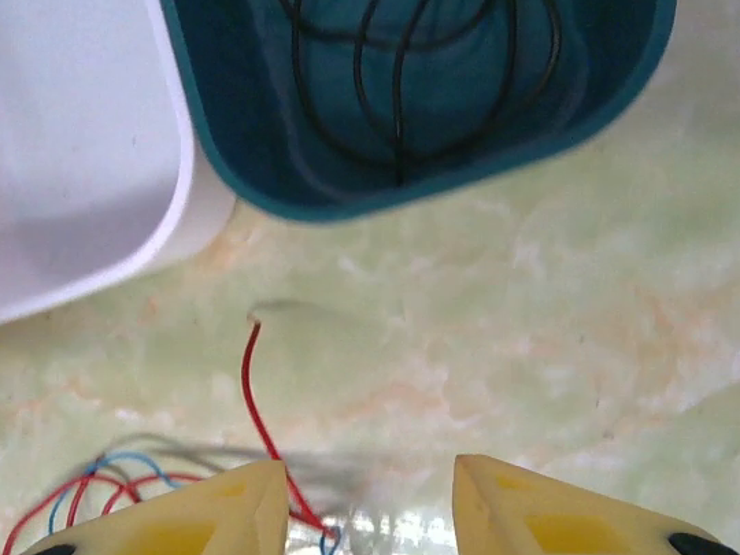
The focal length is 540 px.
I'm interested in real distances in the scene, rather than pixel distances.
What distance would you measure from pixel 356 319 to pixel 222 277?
72mm

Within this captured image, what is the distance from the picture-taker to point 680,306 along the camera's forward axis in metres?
0.219

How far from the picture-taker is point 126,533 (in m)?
0.067

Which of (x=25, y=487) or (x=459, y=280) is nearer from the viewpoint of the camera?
(x=459, y=280)

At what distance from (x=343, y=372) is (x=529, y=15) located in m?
0.177

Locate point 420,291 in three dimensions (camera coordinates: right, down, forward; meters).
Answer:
(0.023, 0.006, 0.243)

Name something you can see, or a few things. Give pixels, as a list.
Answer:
- black cable (398,110)

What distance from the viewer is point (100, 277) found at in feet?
0.669

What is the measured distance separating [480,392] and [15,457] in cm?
25.9

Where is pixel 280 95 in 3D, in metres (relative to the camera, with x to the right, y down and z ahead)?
(-0.042, -0.086, 0.251)

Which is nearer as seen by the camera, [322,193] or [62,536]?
[62,536]

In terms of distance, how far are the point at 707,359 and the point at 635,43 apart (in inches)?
5.07

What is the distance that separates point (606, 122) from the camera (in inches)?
6.47

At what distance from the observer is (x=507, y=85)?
22.8 centimetres

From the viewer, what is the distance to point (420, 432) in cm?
24.3

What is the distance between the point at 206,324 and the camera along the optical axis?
266 mm

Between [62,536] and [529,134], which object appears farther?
[529,134]

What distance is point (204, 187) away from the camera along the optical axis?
208 mm
